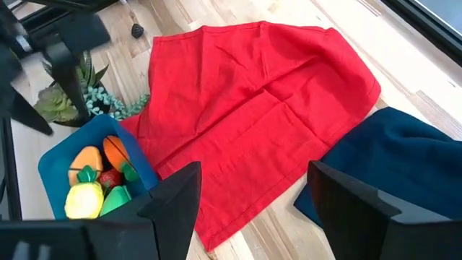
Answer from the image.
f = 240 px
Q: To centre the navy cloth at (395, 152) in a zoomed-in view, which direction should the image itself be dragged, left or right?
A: left
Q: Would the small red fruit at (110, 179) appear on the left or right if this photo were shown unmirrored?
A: left
